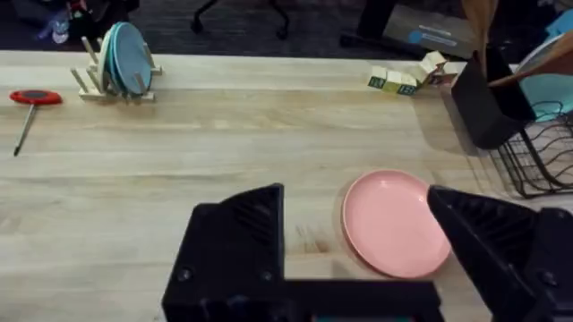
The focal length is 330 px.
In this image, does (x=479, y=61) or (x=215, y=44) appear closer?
(x=479, y=61)

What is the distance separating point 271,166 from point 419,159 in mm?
275

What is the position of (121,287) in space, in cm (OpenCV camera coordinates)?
(-22.9, 17.4, 46.0)

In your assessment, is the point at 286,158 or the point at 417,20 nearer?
the point at 286,158

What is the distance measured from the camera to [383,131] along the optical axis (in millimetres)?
628

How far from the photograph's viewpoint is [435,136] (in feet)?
2.078

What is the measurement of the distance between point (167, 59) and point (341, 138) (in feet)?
1.267

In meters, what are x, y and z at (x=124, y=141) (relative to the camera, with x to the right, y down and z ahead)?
(-0.276, -0.039, 0.566)

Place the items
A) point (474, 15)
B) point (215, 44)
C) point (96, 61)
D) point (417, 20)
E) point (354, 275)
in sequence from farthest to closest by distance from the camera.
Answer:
point (417, 20) > point (215, 44) > point (96, 61) > point (474, 15) > point (354, 275)

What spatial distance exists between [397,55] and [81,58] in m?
1.805

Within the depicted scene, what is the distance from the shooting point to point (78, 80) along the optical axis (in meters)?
0.577

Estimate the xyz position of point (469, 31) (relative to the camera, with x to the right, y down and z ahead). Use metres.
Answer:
(1.191, -0.851, 2.091)

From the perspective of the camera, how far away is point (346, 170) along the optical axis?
0.580m

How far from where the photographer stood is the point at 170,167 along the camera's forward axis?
0.551m

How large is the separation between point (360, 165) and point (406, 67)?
28.2cm

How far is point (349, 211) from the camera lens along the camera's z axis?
54.0 centimetres

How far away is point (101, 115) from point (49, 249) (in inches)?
9.44

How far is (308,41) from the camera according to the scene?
6.532 feet

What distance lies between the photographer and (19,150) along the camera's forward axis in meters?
0.541

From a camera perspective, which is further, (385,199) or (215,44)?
(215,44)

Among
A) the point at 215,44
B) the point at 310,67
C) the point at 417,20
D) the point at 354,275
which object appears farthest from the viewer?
the point at 417,20

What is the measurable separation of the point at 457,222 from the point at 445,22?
235.5cm

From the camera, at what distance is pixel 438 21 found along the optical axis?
2.098 meters
